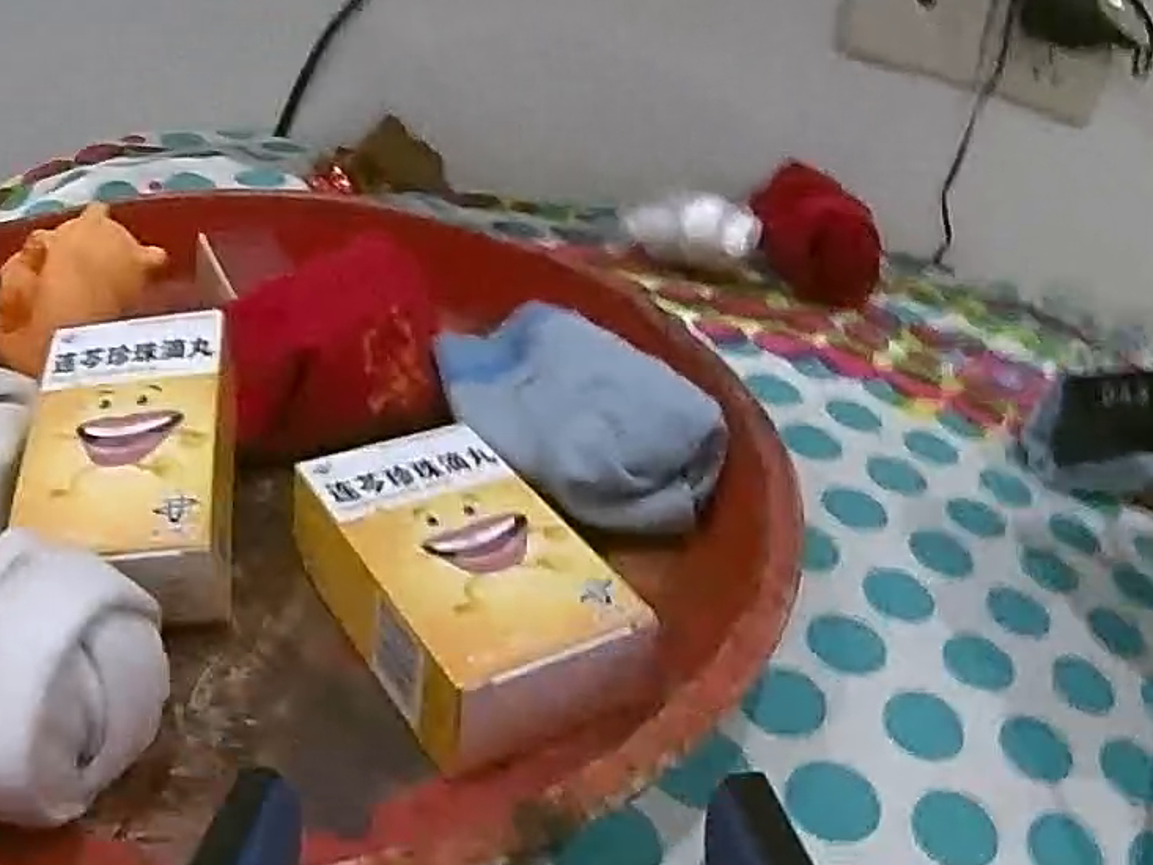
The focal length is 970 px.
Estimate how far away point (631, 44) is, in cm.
47.8
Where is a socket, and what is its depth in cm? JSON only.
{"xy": [903, 16], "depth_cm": 44.9}
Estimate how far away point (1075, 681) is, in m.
0.259
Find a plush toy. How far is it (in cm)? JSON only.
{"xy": [82, 271], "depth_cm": 29.3}
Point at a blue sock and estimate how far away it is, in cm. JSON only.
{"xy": [614, 434], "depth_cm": 27.1}
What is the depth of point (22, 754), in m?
0.158
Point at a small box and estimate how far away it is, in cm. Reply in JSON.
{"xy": [493, 626], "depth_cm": 20.6}
